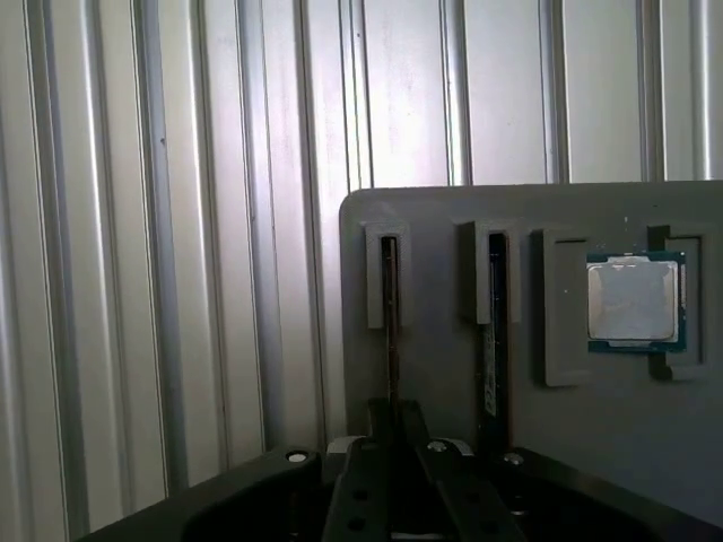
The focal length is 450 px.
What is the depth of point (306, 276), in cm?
17.2
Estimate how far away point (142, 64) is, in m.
0.168
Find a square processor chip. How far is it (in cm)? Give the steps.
Position in the image: (636, 290)
Endpoints: (636, 253), (636, 351)
Span in the image = 351 − 253 = 98 px
Physical span ≈ 3.6 cm
Distance from the camera = focal length × physical span ÷ span in the image = 450 × 3.6 ÷ 98 = 16.5 cm
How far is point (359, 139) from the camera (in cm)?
17.1
